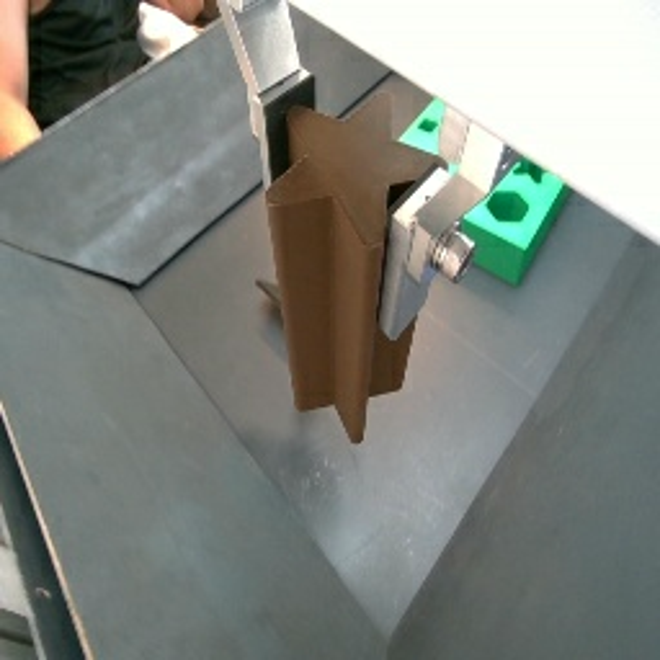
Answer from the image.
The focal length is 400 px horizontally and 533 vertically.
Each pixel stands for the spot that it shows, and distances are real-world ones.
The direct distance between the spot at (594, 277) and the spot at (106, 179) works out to 27 inches.
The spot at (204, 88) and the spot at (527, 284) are 22 inches apart.
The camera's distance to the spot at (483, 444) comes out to 17 inches.
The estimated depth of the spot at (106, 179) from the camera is 24 inches.
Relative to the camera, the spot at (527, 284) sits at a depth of 20 inches.
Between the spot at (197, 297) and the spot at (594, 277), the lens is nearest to the spot at (594, 277).
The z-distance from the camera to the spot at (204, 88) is 27 inches.
